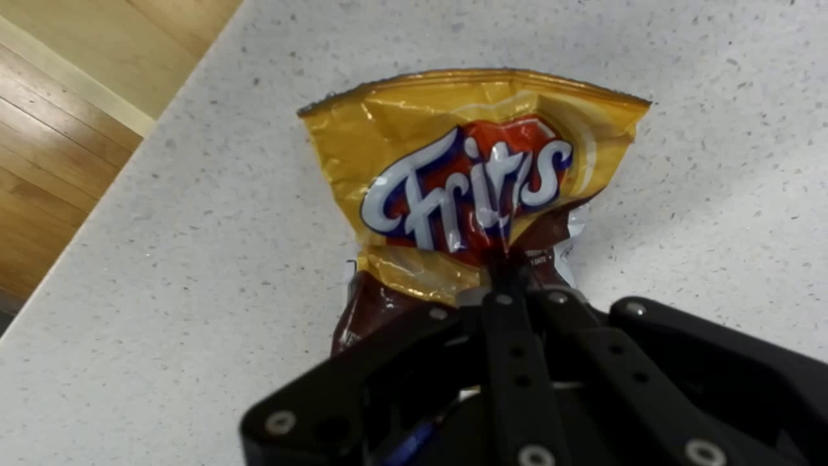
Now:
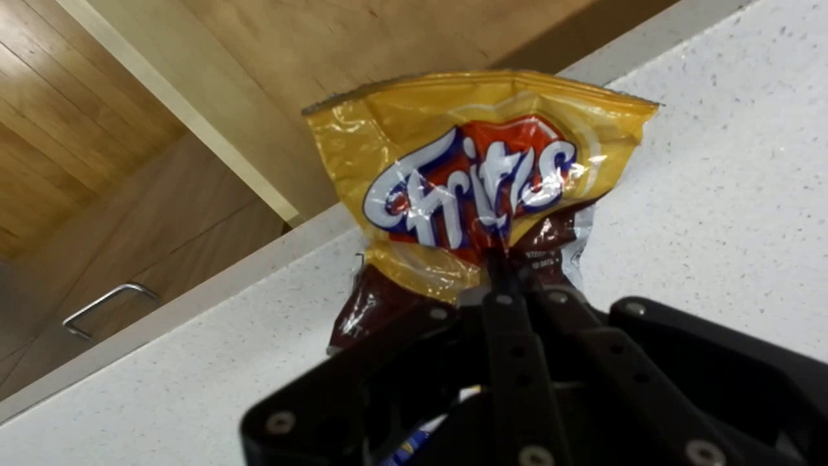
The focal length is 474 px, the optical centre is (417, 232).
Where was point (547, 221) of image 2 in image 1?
moved
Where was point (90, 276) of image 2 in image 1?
hidden
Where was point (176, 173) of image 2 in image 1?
hidden
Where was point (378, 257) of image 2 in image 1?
moved
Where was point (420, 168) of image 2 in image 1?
moved
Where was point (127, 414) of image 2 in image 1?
[38, 430]
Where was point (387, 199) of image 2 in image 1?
moved
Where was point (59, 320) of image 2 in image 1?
hidden
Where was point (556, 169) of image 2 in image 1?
moved
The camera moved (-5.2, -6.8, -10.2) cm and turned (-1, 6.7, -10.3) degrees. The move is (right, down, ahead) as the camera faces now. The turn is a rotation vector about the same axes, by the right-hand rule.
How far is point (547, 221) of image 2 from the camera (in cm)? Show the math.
Match in image 1: it moved, so can't triangulate
Estimated depth ≈ 16.1 cm
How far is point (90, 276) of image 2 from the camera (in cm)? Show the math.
Match in image 1: hidden, so can't triangulate
Estimated depth ≈ 63.0 cm
